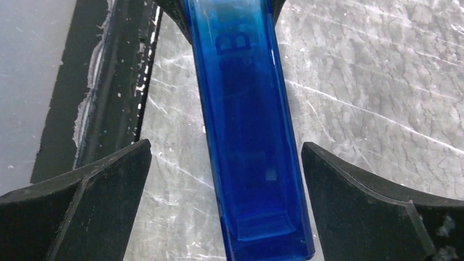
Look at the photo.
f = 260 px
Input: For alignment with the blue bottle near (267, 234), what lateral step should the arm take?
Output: right: 2.6 cm
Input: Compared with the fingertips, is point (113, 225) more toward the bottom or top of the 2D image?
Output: bottom
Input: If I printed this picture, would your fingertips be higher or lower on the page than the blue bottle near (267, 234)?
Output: higher
